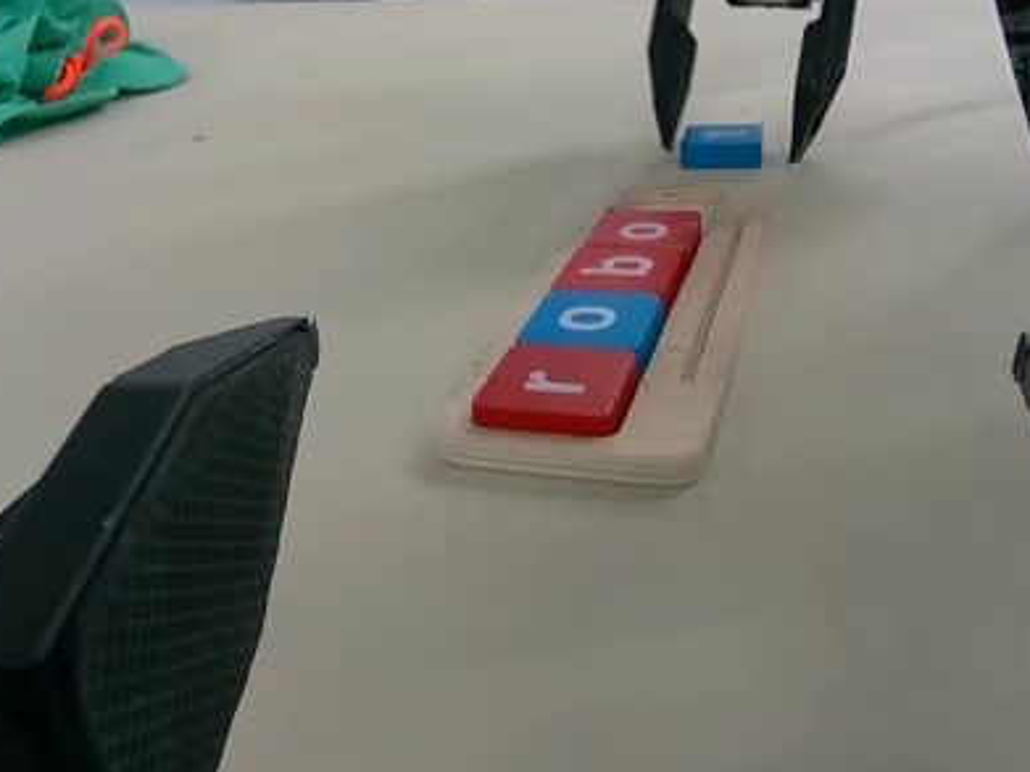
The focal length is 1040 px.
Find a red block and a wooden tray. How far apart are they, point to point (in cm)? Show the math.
Red block: at (543, 388), depth ≈ 22.5 cm
Wooden tray: at (659, 449), depth ≈ 20.8 cm
Difference across the image ≈ 2.6 cm
Depth difference = 22.5 - 20.8 = 1.7 cm
Straight-line distance = √(difference across the image² + depth difference²) = √(2.6² + 1.7²) = 3.1 cm
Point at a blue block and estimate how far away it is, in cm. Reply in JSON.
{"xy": [588, 322], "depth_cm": 25.4}
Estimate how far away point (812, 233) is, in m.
0.33
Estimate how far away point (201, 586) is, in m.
0.07
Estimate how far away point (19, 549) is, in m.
0.06
